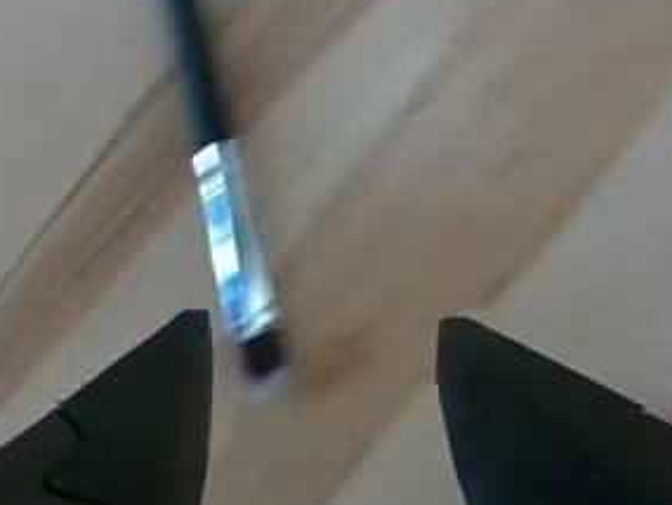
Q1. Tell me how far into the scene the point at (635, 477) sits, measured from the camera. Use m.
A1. 0.066 m.

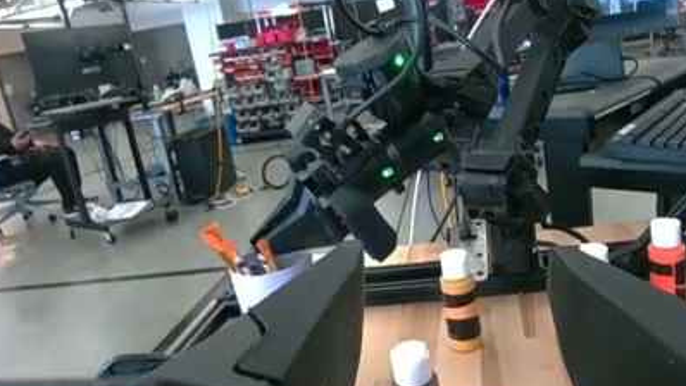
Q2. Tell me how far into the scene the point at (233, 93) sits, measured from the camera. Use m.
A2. 5.503 m.

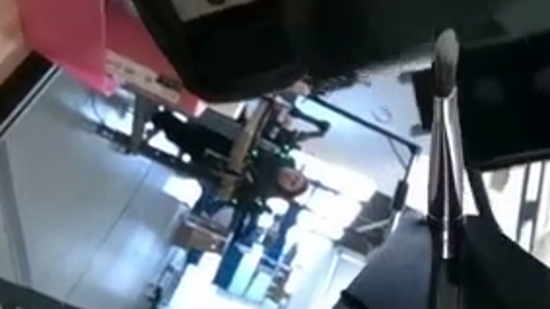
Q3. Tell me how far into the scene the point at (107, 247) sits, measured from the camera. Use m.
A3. 4.519 m.

